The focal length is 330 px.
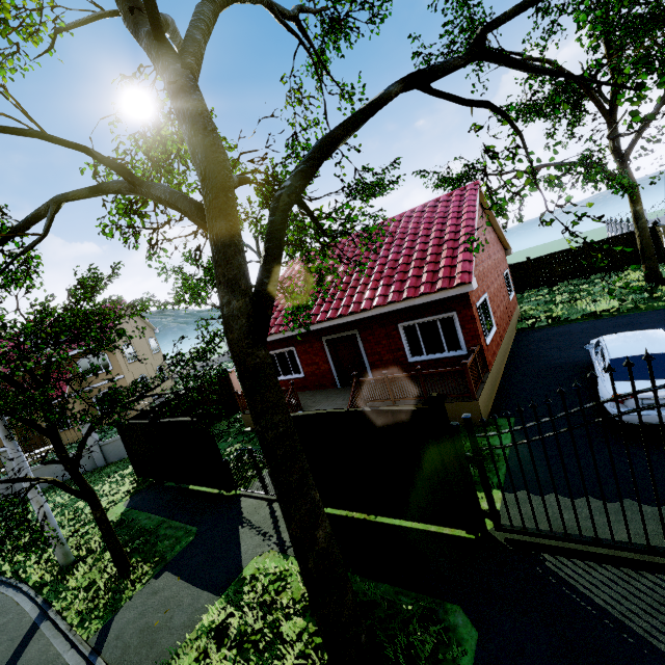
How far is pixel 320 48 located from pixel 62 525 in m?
18.3

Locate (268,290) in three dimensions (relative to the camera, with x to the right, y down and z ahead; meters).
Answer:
(-0.79, -0.52, 4.09)

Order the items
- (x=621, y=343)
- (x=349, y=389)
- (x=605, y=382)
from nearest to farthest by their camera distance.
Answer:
1. (x=605, y=382)
2. (x=621, y=343)
3. (x=349, y=389)

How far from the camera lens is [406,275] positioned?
11383 millimetres

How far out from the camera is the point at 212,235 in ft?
12.6

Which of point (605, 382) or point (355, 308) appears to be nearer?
point (605, 382)

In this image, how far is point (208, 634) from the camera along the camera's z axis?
5711 mm

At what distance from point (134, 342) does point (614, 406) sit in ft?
109

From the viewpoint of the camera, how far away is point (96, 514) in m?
7.81

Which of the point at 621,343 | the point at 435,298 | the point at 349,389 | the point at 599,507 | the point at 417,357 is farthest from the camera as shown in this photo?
the point at 349,389

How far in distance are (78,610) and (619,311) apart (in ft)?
66.8

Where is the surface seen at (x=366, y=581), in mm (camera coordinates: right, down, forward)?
(574, 4233, 5656)

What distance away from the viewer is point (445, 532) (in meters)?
6.11

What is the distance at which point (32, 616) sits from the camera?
7.70 metres

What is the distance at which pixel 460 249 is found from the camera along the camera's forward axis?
10.5 metres

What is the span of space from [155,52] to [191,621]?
8.96m

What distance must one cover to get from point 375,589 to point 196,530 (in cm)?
553

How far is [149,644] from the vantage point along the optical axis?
591 cm

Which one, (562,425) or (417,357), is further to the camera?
(417,357)

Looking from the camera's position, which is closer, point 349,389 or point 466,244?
point 466,244

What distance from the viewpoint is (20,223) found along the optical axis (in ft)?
21.7

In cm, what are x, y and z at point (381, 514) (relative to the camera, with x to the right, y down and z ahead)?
(102, 376, 686)

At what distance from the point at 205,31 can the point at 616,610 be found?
9233 mm
